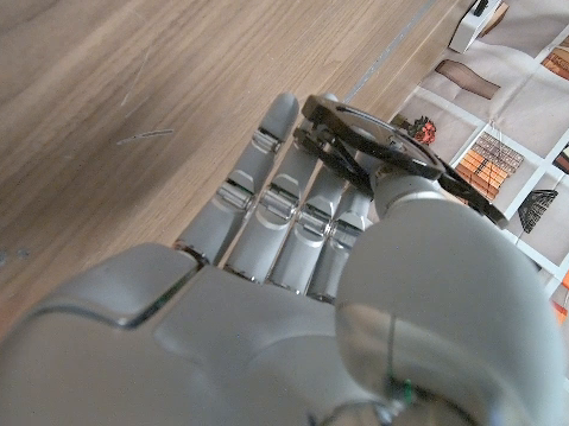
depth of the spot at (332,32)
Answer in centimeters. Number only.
27.7
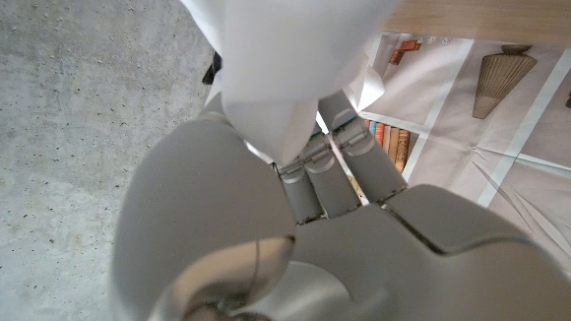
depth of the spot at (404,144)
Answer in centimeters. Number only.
54.9
